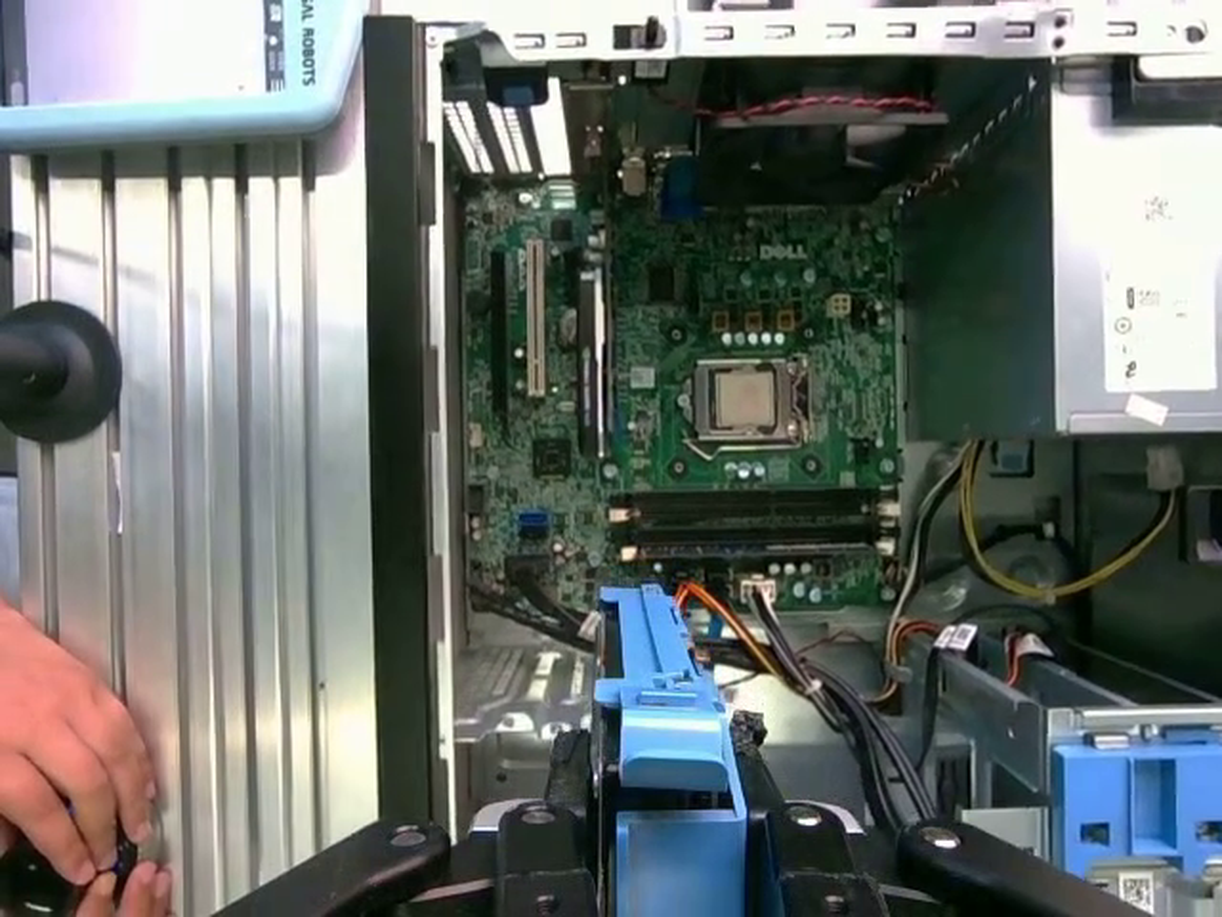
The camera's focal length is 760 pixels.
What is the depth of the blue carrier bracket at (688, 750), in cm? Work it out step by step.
Physical span ≈ 2.0 cm
Endpoints: (619, 757), (731, 746)
Span in the image = √((731 − 619)² + (757 − 746)²) = 113 px
Depth = focal length × physical span ÷ span in the image = 760 × 2.0 ÷ 113 = 13.5 cm
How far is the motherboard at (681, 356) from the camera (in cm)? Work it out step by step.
Physical span ≈ 20.2 cm
Endpoints: (677, 581), (684, 220)
Span in the image = √((684 − 677)² + (581 − 220)²) = 361 px
Depth = focal length × physical span ÷ span in the image = 760 × 20.2 ÷ 361 = 42.5 cm
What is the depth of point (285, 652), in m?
0.448
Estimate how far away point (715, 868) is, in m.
0.123
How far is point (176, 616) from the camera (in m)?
0.448
